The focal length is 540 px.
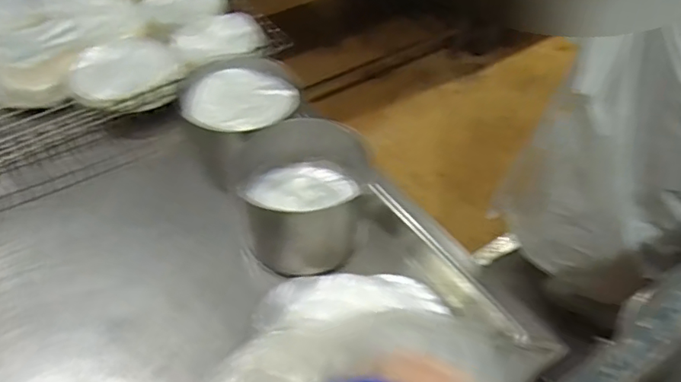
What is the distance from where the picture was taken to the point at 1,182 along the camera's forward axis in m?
0.66

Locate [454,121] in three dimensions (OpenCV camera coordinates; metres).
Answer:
(0.420, -0.259, 2.036)

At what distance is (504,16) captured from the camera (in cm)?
226.2

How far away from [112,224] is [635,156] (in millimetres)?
747

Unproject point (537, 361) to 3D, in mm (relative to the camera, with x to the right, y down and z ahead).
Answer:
(184, 161, 517)

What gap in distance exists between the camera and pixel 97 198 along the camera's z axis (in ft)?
2.20

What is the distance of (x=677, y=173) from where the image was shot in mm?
801

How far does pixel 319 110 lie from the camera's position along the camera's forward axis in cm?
206.0

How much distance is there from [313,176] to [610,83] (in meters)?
0.47

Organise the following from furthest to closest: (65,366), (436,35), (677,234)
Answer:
(436,35)
(677,234)
(65,366)

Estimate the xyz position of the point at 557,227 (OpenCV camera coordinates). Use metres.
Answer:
(0.385, 0.066, 0.989)

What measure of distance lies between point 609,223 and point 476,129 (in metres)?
1.12

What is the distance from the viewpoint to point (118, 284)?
0.58 meters

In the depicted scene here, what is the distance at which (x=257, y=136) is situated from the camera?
617 millimetres

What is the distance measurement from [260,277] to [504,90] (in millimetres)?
1712

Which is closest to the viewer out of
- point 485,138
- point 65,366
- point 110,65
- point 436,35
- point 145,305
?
point 65,366

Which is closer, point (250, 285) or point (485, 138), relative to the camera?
point (250, 285)

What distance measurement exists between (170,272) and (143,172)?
0.558 feet

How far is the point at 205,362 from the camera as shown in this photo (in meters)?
0.51

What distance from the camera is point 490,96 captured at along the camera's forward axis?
2.08 m

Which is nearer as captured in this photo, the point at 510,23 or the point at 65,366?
the point at 65,366

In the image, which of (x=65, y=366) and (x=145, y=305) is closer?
(x=65, y=366)

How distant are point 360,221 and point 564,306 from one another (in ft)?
2.41
